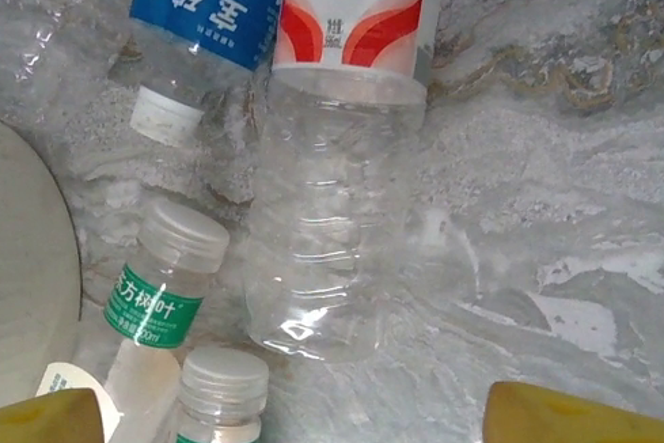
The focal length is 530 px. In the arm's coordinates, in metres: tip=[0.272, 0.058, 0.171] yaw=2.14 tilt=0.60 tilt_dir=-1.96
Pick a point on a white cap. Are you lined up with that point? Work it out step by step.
White cap: at (160, 118)
Spot straight below the gripper: (420, 300)
Gap right in the picture ≈ -0.104 m
Gap up in the picture ≈ 0.083 m
Picture right, in the arm's axes = (cos(yaw), sin(yaw)) = (cos(2.14), sin(2.14)) = (-0.539, 0.842)
Picture up, in the arm's axes = (-sin(yaw), cos(yaw)) = (-0.842, -0.539)
Move = gap right · picture right + gap up · picture up = -0.104 · (-0.539, 0.842) + 0.083 · (-0.842, -0.539) = (-0.014, -0.132) m
Goal = tip + move = (0.272, 0.058) + (-0.014, -0.132) = (0.258, -0.074) m
Distance to move = √((-0.014)² + (-0.132)²) = 0.133 m
Lined up (within 0.02 m)? 0.133 ≥ 0.02, so no
